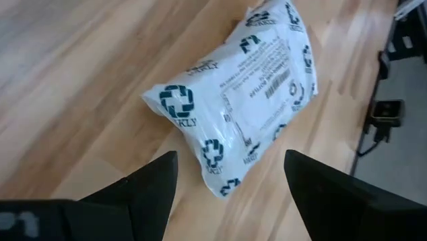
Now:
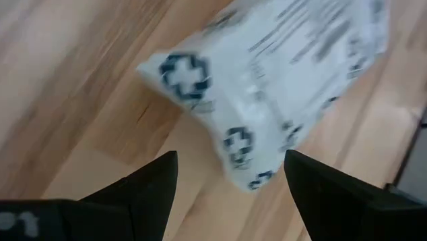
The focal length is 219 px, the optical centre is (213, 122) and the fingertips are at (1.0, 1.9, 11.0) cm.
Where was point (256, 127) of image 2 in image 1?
[225, 141]
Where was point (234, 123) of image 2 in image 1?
[209, 136]
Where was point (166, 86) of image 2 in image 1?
[163, 106]
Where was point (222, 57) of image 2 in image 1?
[202, 89]
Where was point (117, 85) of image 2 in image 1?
[121, 108]
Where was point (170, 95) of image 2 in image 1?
[166, 113]
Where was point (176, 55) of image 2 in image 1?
[171, 86]
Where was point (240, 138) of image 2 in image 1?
[214, 148]
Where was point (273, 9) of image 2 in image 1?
[236, 60]
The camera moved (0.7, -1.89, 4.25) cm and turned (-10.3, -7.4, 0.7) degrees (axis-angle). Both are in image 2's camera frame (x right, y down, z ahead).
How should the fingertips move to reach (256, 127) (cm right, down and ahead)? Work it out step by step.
Same point in image 1: (225, 141)
Lens distortion: small
Without the rotation = (225, 141) rotated by (10.3, 7.4, -0.7) degrees = (254, 101)
Shift in y = 101 - 127 = -26 px
Pixels from centre = 101 - 122 = -21 px
Depth = (focal length × move down - pixels from centre × move ahead) / shift = (219 × (-1.89) - (-21) × 4.25) / (-26) = (-413.91 - (-89.25)) / (-26) = -324.66 / (-26) = 12.5 cm
Right of the camera = (x - centre x) × depth / focal length = (256 - 213) × 12.5 / 219 = 2.5 cm
Down from the camera = (y - centre y) × depth / focal length = (127 - 122) × 12.5 / 219 = 0.3 cm
From the fingertips = (right, down, depth) - fingertips = (2.5, 0.3, 12.5) - (1.0, 1.9, 11.0) = (1.5, -1.6, 1.5) cm
Would the fingertips close on that exact spot? no
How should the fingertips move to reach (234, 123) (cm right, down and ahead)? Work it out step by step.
Same point in image 1: (209, 136)
Lens distortion: small
Without the rotation = (209, 136) rotated by (10.3, 7.4, -0.7) degrees = (237, 96)
Shift in y = 96 - 123 = -27 px
Pixels from centre = 96 - 122 = -26 px
Depth = (focal length × move down - pixels from centre × move ahead) / shift = (219 × (-1.89) - (-26) × 4.25) / (-27) = (-413.91 - (-110.5)) / (-27) = -303.41 / (-27) = 11.2 cm
Right of the camera = (x - centre x) × depth / focal length = (234 - 213) × 11.2 / 219 = 1.1 cm
Down from the camera = (y - centre y) × depth / focal length = (123 - 122) × 11.2 / 219 = 0.1 cm
From the fingertips = (right, down, depth) - fingertips = (1.1, 0.1, 11.2) - (1.0, 1.9, 11.0) = (0.1, -1.8, 0.2) cm
Would the fingertips close on that exact spot? maybe
